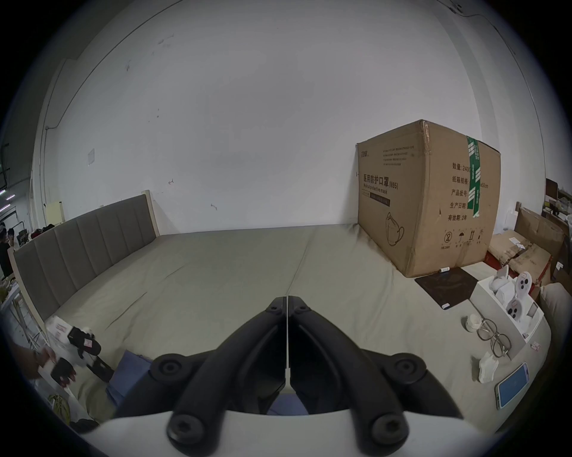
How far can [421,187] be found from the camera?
1.239 feet

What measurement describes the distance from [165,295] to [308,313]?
588 mm

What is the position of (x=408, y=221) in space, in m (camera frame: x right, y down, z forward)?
(0.402, -0.023, 0.459)

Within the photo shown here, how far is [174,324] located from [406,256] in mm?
733

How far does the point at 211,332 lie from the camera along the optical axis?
0.33m

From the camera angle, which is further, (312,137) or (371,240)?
(312,137)

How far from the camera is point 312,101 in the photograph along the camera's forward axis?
2.656 ft

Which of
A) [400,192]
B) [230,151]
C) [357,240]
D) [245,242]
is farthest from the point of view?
[230,151]

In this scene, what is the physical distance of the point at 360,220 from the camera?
3.140 feet

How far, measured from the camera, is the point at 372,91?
73.9cm

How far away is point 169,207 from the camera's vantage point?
3.542ft

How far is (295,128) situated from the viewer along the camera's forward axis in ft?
2.87

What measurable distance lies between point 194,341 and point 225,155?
3.224 feet

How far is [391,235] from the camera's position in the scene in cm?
58.3

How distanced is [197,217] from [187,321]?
0.88 metres

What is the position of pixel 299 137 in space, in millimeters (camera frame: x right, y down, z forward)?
(81, -533, 892)

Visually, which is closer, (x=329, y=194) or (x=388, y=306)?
(x=388, y=306)

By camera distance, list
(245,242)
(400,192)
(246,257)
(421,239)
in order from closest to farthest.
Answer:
(421,239) → (400,192) → (246,257) → (245,242)

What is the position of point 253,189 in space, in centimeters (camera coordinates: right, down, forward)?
(-20.2, -24.4, 101.1)

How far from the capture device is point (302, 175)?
3.175 feet

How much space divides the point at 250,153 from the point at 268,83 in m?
0.48

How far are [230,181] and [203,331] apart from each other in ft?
2.89

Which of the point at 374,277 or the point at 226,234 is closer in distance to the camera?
the point at 374,277
